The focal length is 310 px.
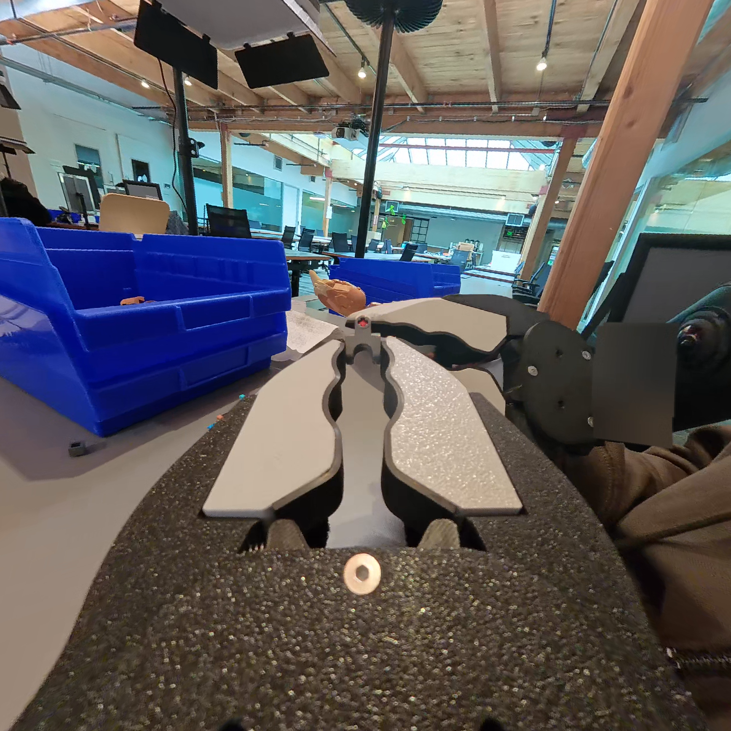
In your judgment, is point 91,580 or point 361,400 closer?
point 91,580

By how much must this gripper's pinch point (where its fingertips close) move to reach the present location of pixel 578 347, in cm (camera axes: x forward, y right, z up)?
(3.6, 12.6, 0.1)

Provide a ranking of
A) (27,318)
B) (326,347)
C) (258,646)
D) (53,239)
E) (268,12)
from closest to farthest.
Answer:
(258,646), (326,347), (27,318), (53,239), (268,12)

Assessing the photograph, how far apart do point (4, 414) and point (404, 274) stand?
2.277 ft

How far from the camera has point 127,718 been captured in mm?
37

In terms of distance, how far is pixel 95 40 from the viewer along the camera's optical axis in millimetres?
4546

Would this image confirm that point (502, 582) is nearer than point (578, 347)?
Yes

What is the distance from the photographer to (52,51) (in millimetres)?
4712

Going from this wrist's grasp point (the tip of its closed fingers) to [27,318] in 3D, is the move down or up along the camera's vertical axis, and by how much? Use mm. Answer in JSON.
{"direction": "up", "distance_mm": 22}

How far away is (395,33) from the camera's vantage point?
3.864 metres

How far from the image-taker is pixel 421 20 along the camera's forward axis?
1299mm

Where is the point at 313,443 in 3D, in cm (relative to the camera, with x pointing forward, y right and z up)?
(7.8, -1.3, -2.0)

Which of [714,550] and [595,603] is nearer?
[595,603]

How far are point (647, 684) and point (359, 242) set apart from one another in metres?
1.664

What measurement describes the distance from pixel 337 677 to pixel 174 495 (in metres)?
0.047

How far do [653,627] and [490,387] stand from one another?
14.3 centimetres

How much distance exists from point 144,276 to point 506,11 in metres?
5.048

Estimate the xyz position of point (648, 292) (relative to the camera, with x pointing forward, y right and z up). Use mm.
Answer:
(629, 582, 150)

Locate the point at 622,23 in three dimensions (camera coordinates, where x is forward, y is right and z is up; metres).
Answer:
(2.893, 2.423, 3.227)

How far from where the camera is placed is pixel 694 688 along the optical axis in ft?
0.399

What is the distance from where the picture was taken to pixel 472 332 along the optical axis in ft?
0.558

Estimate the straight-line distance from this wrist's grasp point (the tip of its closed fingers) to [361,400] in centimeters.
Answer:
21.1

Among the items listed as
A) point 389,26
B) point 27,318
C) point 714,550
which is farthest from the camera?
point 389,26

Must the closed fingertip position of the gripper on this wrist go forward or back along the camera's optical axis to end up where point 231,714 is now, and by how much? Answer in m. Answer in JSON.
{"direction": "back", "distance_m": 0.107}

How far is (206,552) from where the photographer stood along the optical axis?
56 millimetres

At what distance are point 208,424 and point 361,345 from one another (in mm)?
201

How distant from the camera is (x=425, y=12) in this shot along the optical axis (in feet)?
4.128
